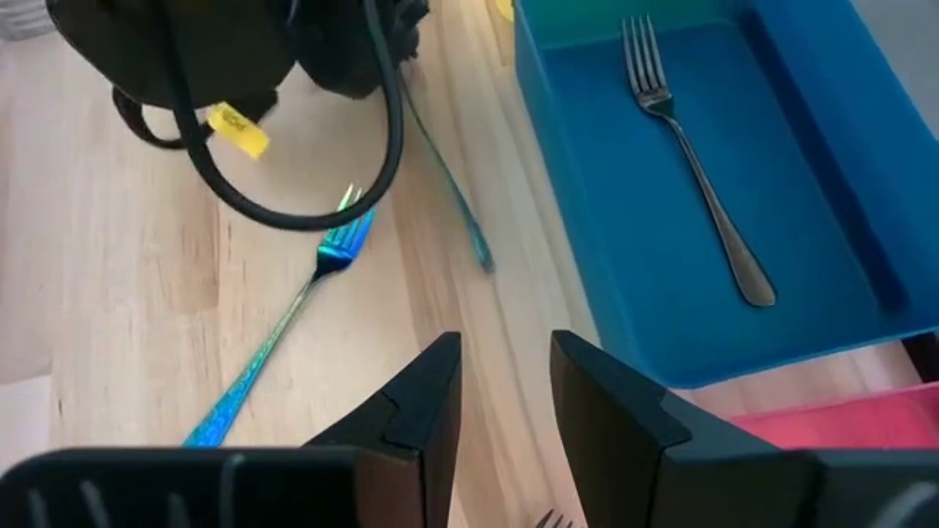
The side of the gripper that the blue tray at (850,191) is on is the right.
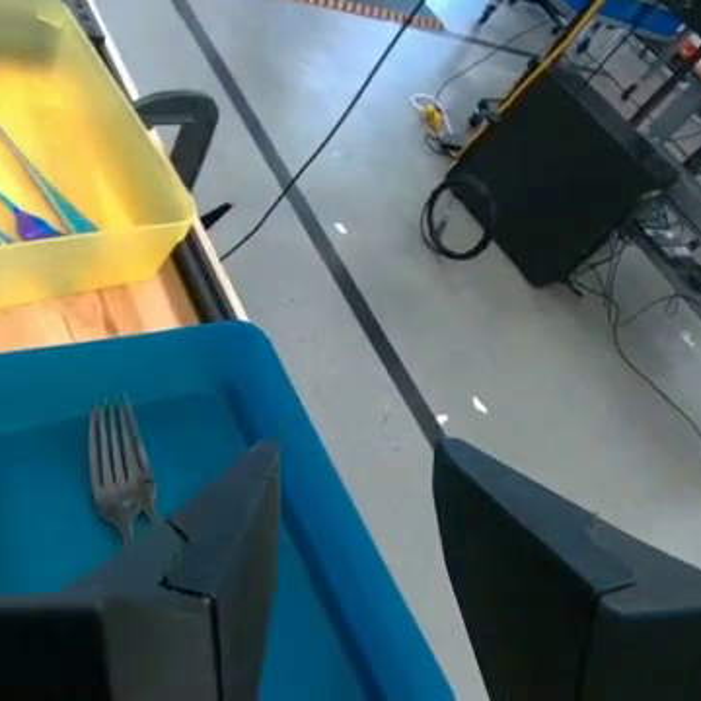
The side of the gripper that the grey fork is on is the left.
